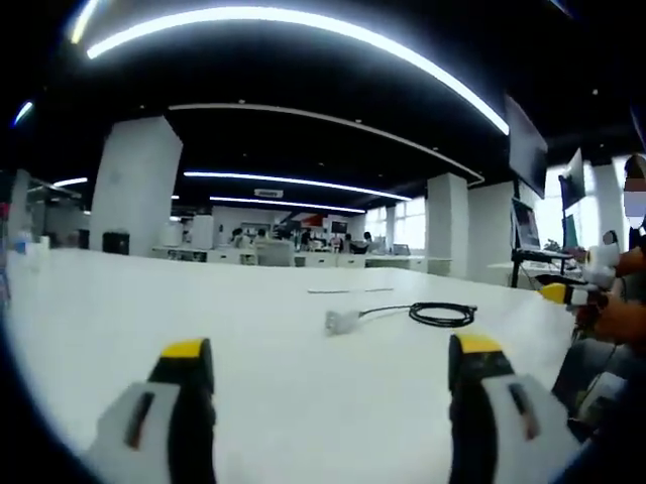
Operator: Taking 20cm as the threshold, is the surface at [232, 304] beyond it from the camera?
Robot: yes
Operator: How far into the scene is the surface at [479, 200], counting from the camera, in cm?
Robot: That's 451.4cm.
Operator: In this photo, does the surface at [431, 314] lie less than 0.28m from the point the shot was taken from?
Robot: no
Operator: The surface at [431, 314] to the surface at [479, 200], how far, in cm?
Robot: Just about 575.6cm.
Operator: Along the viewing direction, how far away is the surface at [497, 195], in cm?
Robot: The surface at [497, 195] sits about 397.5cm away.
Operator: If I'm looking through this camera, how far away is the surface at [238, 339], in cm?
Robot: The depth is 25.6cm.
